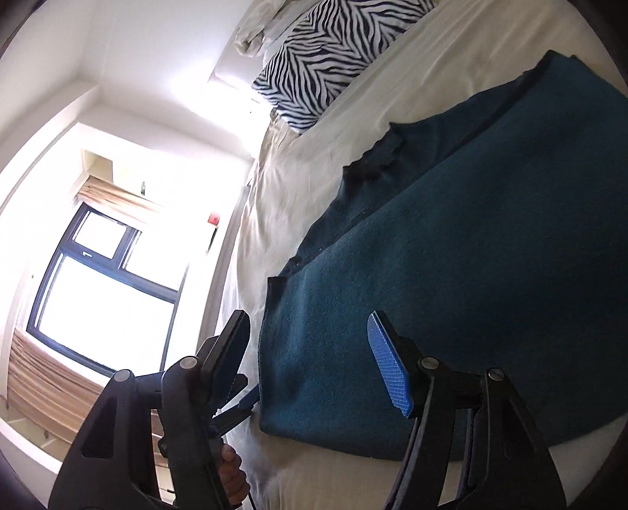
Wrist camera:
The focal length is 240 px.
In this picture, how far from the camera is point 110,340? 59.6 in
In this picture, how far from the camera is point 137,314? 70.9 in
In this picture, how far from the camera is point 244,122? 70.3 in
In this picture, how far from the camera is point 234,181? 78.5 in
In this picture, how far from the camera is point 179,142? 70.0 in
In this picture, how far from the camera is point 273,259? 18.2 in
